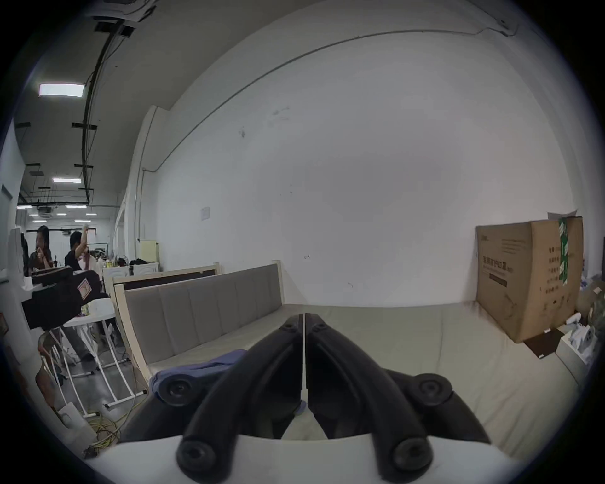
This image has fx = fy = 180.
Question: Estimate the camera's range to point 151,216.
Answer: about 3.24 meters

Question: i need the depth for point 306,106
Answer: about 1.35 meters

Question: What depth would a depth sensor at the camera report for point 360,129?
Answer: about 1.15 meters

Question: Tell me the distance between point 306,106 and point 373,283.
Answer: about 1.62 meters

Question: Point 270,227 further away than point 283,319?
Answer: yes

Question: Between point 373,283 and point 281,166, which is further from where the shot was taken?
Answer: point 281,166

